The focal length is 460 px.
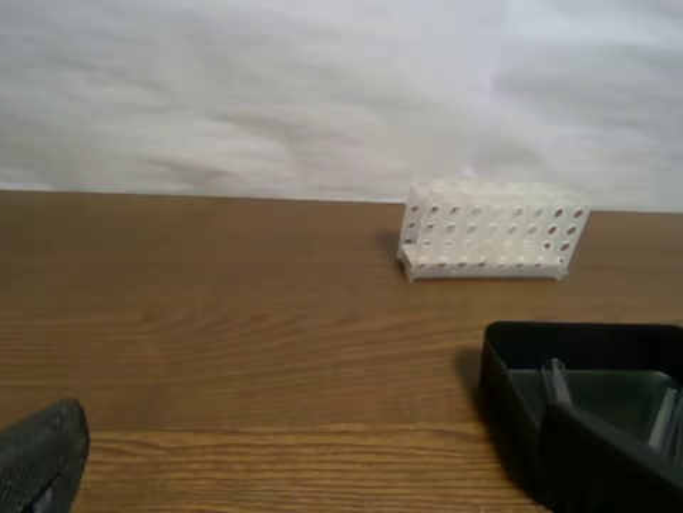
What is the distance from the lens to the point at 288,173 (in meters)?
0.62

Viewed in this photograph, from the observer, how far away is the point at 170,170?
59.4 centimetres

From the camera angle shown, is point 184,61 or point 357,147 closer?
point 184,61

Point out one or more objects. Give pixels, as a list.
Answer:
- tray wall (532, 426)

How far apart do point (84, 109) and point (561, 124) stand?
614 millimetres

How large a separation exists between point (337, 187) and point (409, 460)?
0.41 metres

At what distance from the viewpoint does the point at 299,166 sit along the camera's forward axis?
0.61 m

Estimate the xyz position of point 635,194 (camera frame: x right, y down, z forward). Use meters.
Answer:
(0.434, -0.092, 0.710)

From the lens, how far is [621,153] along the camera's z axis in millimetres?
670

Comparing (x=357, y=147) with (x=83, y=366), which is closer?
(x=83, y=366)

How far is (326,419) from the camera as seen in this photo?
0.32 meters

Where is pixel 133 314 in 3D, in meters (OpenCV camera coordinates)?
(-0.181, 0.050, 0.388)

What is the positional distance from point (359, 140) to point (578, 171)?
0.32m

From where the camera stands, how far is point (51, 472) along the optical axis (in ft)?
0.27

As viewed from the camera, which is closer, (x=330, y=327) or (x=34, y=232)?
(x=330, y=327)

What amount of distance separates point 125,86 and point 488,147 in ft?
1.55

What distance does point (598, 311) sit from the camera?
473 mm

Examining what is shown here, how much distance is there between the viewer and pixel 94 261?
0.45 m
